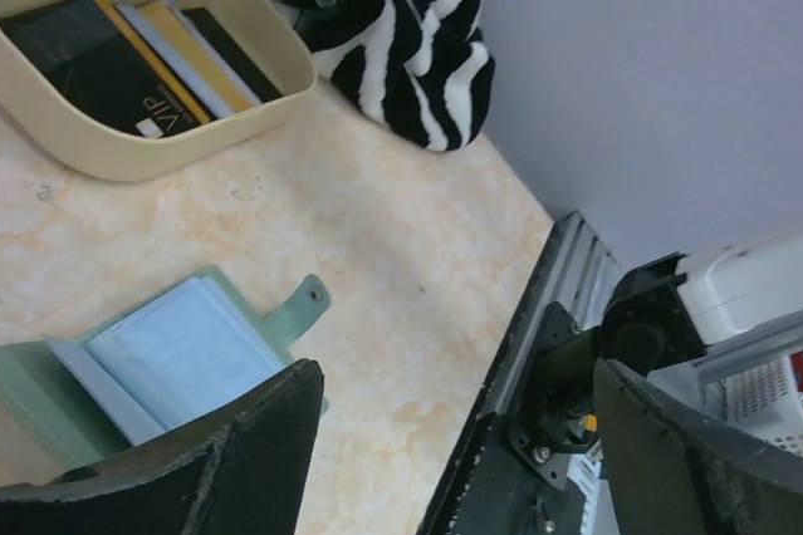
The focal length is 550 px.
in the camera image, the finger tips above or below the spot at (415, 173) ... Below.
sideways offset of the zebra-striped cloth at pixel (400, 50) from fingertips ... Left: 45 mm.
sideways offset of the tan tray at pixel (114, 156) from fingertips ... Left: 166 mm.
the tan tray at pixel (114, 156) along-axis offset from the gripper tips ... 142 mm.
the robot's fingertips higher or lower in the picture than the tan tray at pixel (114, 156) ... Lower.
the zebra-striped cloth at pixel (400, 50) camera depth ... 438 mm.
